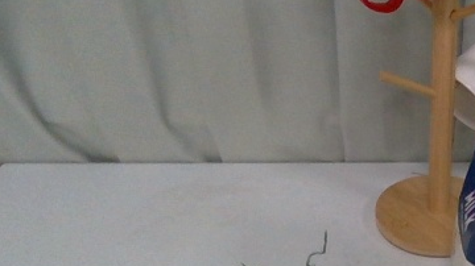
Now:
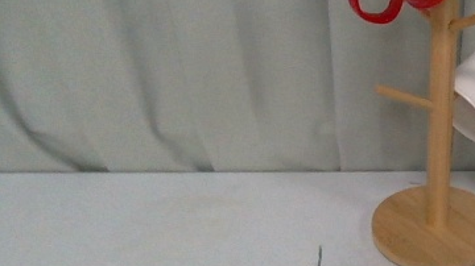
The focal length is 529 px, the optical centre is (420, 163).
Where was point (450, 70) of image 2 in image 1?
[451, 58]
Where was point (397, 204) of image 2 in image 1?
[400, 192]
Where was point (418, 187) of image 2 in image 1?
[421, 177]
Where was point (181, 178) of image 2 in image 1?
[190, 168]
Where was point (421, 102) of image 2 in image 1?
[423, 89]
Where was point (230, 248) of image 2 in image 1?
[238, 233]
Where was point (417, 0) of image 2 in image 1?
out of view
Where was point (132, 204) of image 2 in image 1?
[143, 192]
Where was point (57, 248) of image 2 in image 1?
[71, 232]
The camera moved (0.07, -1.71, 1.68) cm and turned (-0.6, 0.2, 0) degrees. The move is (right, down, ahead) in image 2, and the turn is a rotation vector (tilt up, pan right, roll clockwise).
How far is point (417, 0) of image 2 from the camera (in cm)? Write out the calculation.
Match in image 1: out of view, so can't triangulate
Depth ~ 37.0 cm
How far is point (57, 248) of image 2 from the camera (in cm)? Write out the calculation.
Match in image 1: (71, 232)
Lens distortion: too large to triangulate
Depth ~ 48.7 cm
